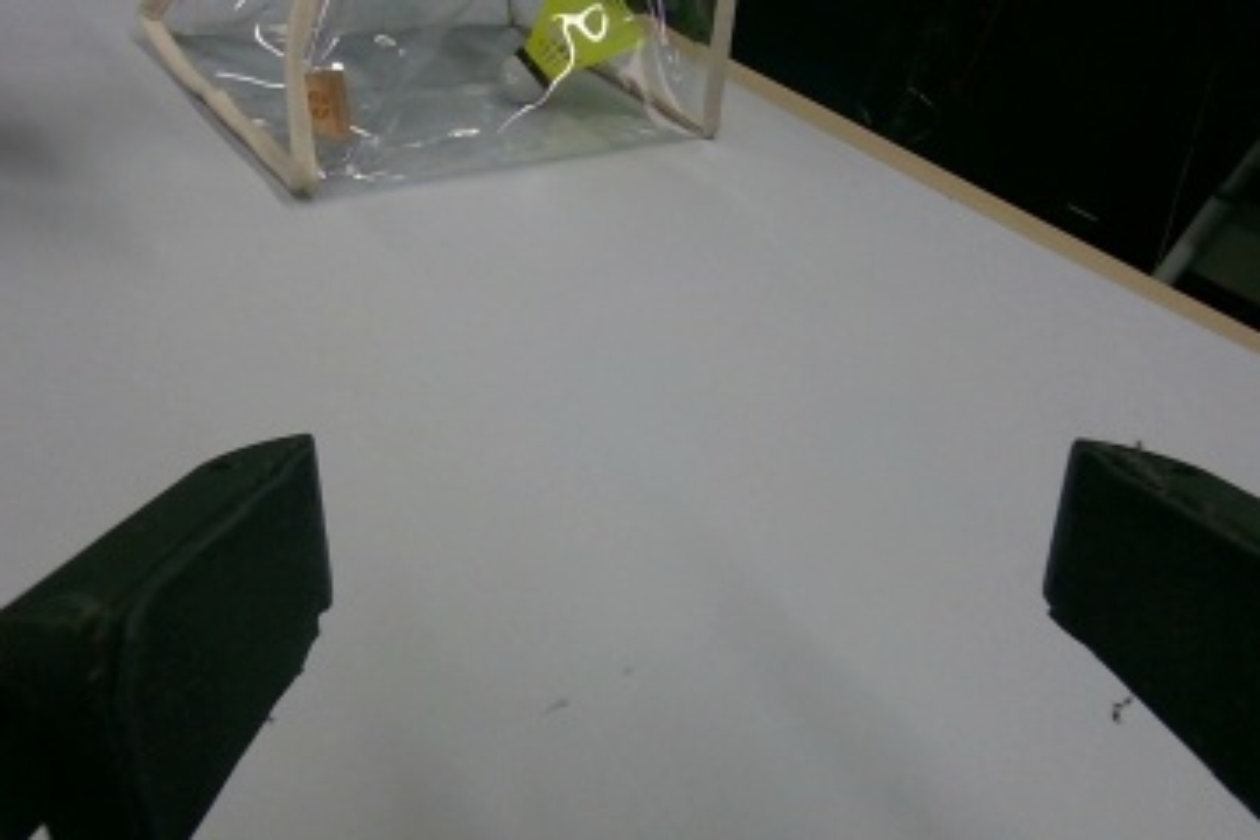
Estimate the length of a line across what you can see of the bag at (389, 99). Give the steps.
Actual size ≈ 27.2 cm
Edges: (197, 99), (719, 99)
Apparent size = 719 - 197 = 522 px
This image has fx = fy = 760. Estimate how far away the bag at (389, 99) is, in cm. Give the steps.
Depth = focal length · actual size / apparent size = 760 · 27.2 / 522 = 39.6 cm
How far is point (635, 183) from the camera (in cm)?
38.8
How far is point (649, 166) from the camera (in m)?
0.41
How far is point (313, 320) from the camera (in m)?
0.26
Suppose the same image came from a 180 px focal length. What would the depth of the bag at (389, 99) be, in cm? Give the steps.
Depth = focal length · actual size / apparent size = 180 · 27.2 / 522 = 9.4 cm
